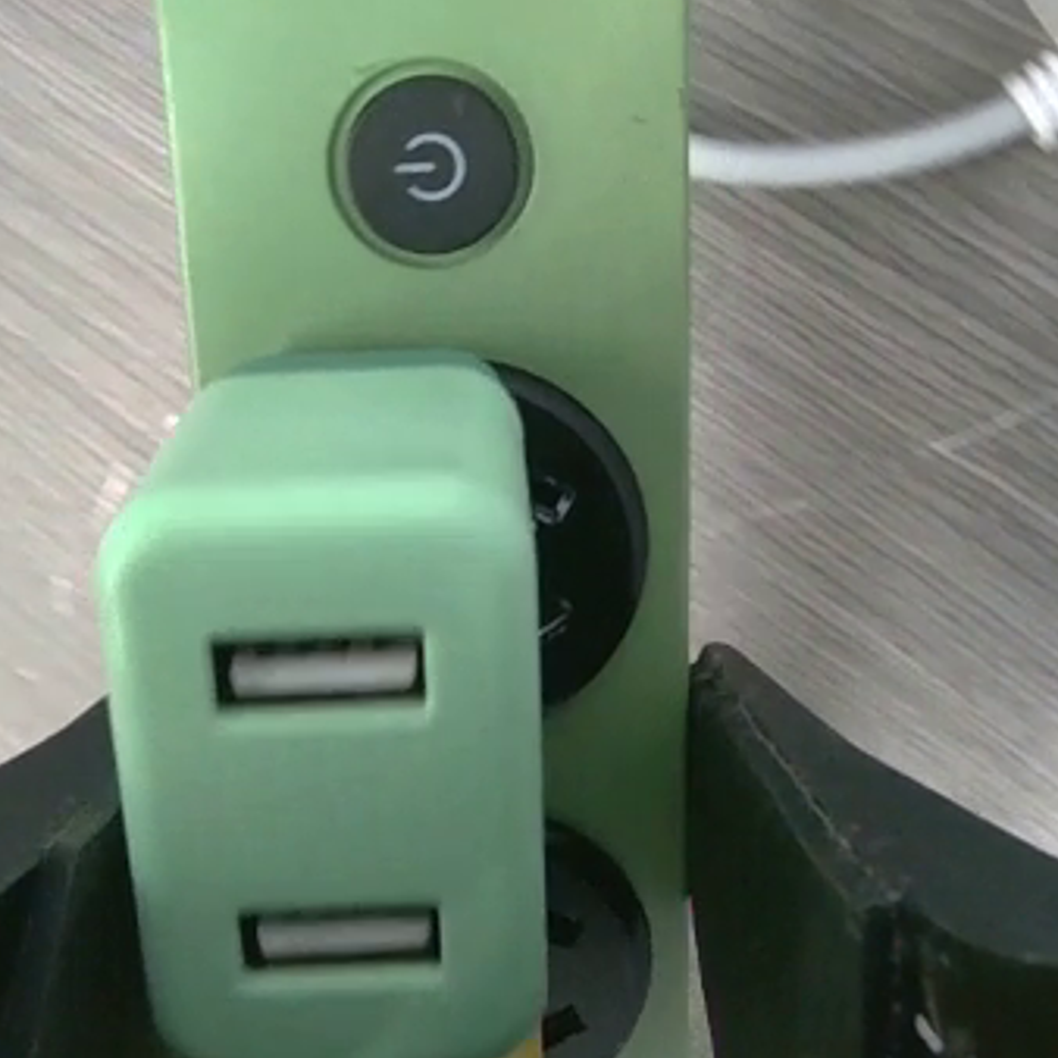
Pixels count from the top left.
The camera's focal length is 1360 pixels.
### If objects were handed over in order from the top of the image to the bottom, which of the black power button @ [430, 142] or the light-green USB plug would be handed over first?
the black power button

### The light-green USB plug lands on which side, left or right, if the image is flipped top-to-bottom?
left

